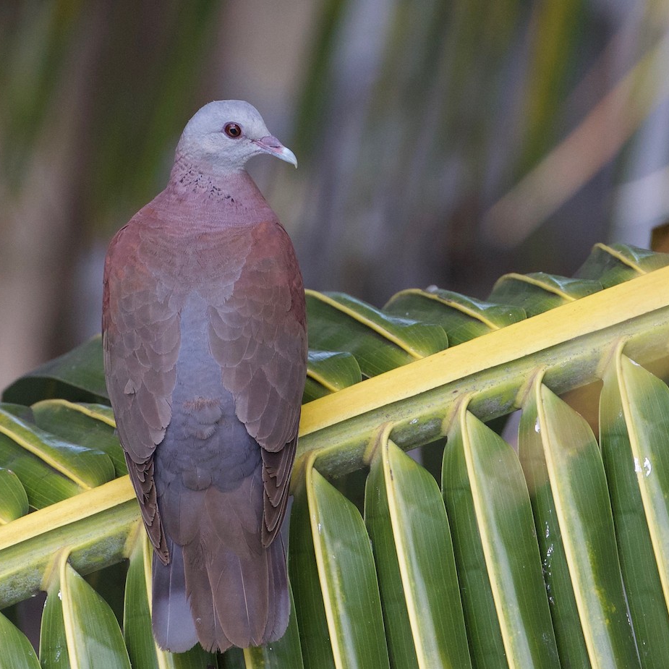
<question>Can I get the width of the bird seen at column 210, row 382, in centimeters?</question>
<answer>9.5 centimeters</answer>
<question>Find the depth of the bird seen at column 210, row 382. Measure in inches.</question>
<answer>24.3 inches</answer>
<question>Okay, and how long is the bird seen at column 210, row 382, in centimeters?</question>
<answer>26.5 centimeters</answer>
